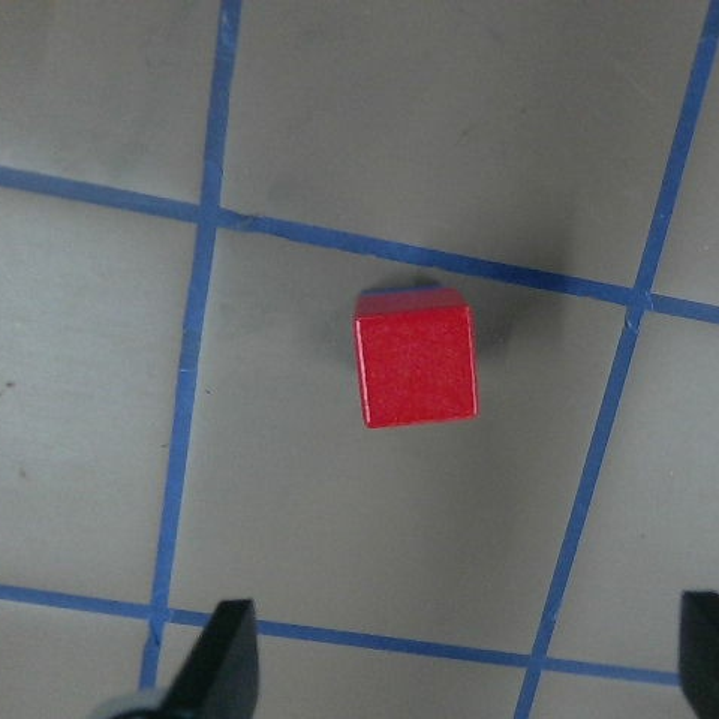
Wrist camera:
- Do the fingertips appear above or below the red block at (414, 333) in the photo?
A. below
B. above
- A.
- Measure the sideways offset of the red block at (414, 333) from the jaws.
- 12mm to the left
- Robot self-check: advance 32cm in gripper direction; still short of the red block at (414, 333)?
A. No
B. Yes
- A.
